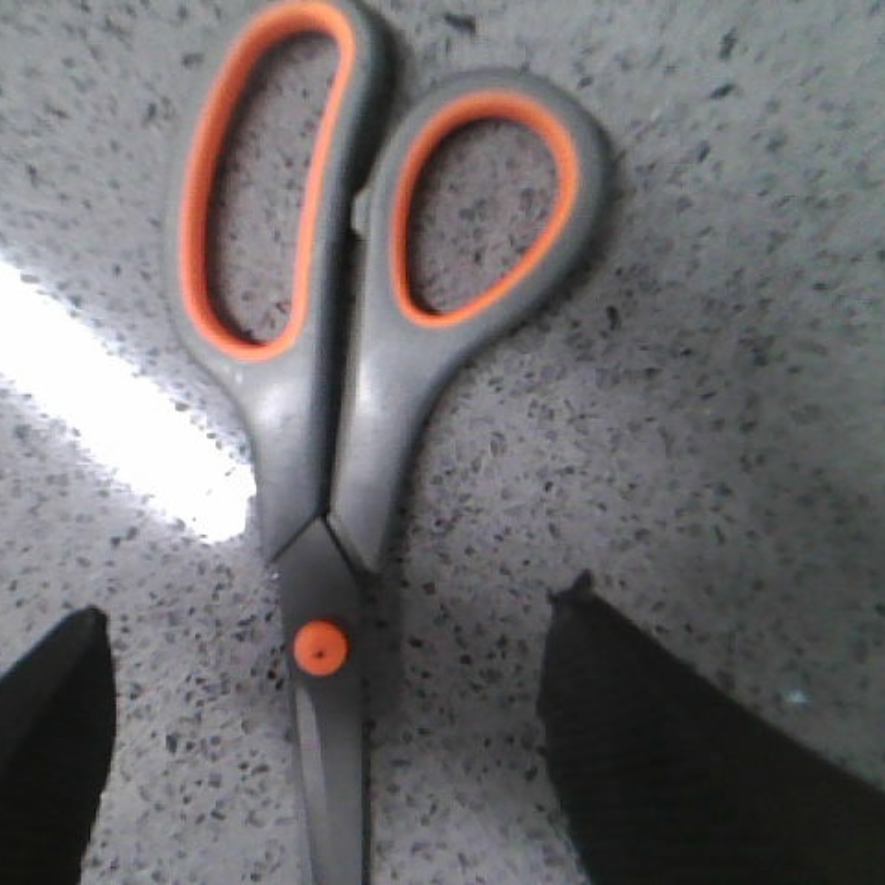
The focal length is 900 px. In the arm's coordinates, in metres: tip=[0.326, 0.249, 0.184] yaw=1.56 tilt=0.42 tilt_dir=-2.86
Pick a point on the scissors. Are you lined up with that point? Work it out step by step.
Scissors: pixel (336, 401)
Where the gripper would land: (372, 604)
Gap right in the picture ~ -0.005 m
Gap up in the picture ~ 0.038 m
Picture right, in the arm's axes = (cos(yaw), sin(yaw)) = (cos(1.56), sin(1.56)) = (0.011, 1.000)
Picture up, in the arm's axes = (-sin(yaw), cos(yaw)) = (-1.000, 0.011)
Move = gap right * picture right + gap up * picture up = -0.005 * (0.011, 1.000) + 0.038 * (-1.000, 0.011) = (-0.038, -0.005) m
New position = tip + move = (0.326, 0.249) + (-0.038, -0.005) = (0.288, 0.244) m
Length of the move = sqrt((-0.038)**2 + (-0.005)**2) = 0.038 m
Lined up (within 0.02 m)? 0.038 >= 0.02, so no
